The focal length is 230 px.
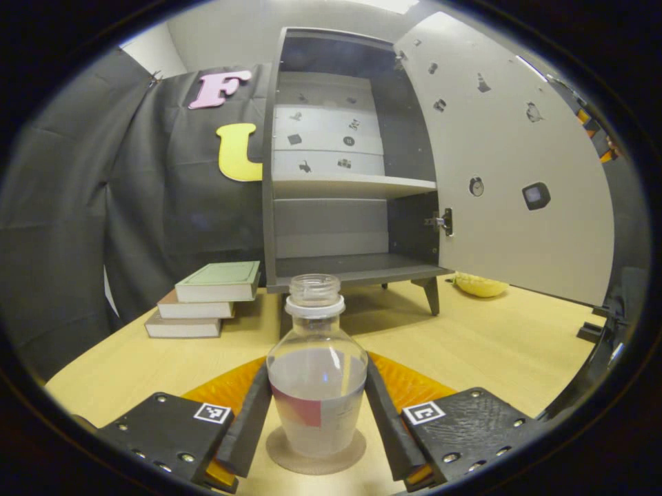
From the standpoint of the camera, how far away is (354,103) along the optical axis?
25.40 inches

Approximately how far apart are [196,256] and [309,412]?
2.581ft

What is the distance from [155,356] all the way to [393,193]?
684 mm

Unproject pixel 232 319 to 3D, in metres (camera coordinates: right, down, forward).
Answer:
(-0.239, 0.198, 0.472)

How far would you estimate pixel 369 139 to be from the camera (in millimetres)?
663

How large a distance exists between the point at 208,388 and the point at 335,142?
73.2 cm

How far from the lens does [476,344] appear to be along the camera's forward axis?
32.7 cm

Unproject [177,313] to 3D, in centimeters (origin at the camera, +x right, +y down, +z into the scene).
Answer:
(-32.5, 15.8, 36.6)

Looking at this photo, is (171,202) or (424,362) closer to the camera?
(424,362)

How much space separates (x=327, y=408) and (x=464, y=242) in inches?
15.48

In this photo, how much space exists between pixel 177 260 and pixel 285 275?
55.1 cm

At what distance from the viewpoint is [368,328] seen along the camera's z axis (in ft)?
1.460

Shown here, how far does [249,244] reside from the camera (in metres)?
0.762

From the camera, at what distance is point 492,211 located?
0.294 metres

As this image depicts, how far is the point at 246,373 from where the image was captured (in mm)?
107

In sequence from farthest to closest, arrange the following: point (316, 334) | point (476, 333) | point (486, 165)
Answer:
point (476, 333) > point (486, 165) > point (316, 334)

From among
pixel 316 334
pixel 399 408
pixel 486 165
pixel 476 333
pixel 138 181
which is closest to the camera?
pixel 399 408

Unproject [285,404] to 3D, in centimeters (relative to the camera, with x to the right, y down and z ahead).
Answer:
(-2.5, 10.7, 9.8)

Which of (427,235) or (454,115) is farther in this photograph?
(427,235)

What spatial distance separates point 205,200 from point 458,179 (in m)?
0.790

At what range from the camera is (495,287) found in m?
0.520

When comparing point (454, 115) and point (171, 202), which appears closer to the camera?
point (454, 115)

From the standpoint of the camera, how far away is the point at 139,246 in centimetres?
61.3
